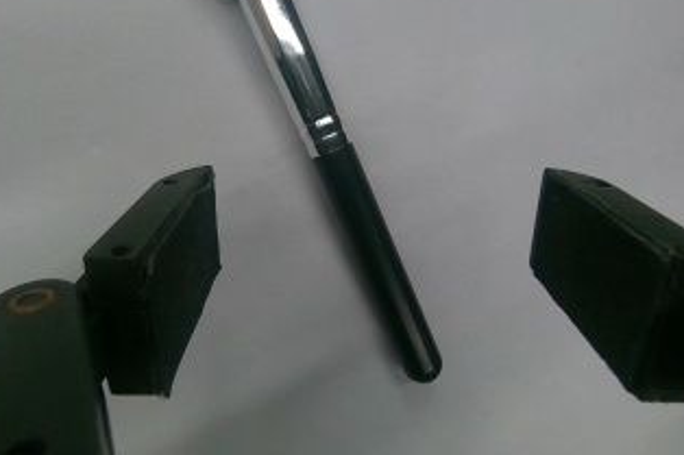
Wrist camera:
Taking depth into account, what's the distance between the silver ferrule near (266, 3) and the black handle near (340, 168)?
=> 0.047 meters
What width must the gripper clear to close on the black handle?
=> 0.011 meters
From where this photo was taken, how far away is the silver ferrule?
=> 0.122 meters
